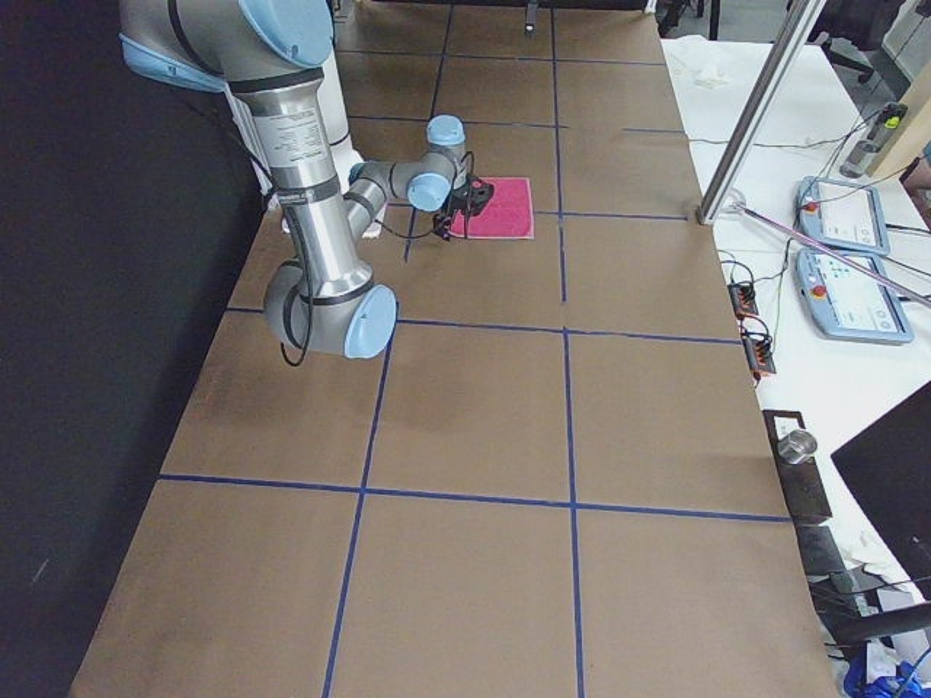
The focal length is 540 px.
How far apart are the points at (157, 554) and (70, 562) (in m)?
0.155
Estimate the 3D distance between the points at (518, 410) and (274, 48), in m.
0.776
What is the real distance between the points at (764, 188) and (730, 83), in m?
0.610
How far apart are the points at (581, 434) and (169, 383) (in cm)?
92.7
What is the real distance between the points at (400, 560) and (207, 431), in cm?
48.1
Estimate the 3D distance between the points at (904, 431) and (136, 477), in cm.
142.2
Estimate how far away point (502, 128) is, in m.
1.697
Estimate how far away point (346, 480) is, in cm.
103.3
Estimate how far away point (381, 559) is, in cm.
95.4
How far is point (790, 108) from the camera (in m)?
1.950
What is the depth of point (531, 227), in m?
1.431
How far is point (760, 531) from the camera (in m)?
0.978
